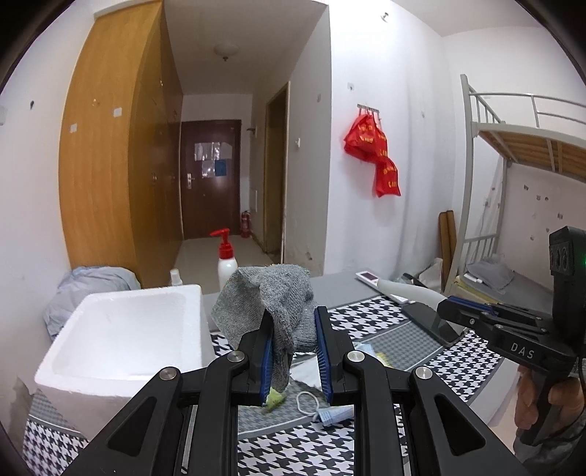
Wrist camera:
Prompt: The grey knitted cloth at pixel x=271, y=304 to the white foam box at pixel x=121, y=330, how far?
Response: Roughly 0.28 m.

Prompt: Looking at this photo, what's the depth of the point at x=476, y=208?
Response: Around 1.68 m.

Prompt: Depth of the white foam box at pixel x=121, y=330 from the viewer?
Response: That's 0.23 m.

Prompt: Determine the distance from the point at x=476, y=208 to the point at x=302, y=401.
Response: The distance is about 2.39 m.

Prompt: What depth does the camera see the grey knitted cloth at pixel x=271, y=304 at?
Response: Roughly 0.09 m.

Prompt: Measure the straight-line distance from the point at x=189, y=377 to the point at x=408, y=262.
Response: Just about 2.18 m.

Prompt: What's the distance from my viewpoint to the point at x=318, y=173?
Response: The depth is 1.52 m.

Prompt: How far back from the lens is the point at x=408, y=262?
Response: Around 1.95 m.

